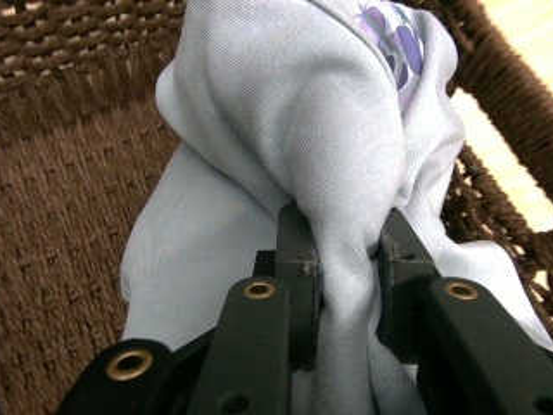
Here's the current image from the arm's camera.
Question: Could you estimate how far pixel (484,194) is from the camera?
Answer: 20.7 centimeters

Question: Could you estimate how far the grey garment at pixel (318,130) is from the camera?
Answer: 8.8 centimeters

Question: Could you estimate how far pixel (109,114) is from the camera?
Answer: 24.9 centimeters

